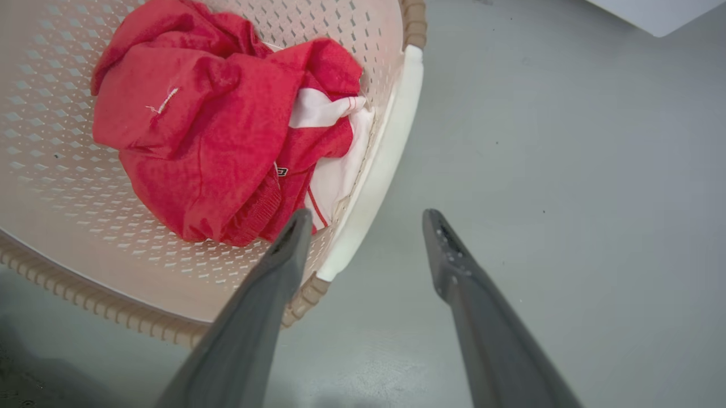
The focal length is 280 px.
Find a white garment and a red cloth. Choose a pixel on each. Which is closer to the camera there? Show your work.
White garment: at (319, 112), depth ≈ 25.6 cm
Red cloth: at (195, 88), depth ≈ 23.2 cm
Comparison: 23.2 < 25.6
Closer to the camera: red cloth
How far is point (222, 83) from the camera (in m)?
0.24
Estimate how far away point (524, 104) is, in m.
0.29
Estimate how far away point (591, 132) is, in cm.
28.6
